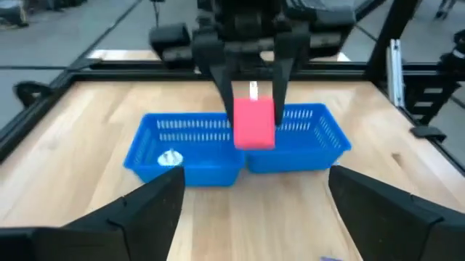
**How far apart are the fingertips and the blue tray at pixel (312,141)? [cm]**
32.7

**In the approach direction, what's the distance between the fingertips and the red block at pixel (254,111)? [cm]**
8.6

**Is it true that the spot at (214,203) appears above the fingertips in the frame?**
no

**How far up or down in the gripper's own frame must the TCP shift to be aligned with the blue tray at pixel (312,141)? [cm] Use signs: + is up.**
-9.9

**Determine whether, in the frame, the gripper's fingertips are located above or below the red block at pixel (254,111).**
below

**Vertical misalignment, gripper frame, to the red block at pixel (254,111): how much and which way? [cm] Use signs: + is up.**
+0.8

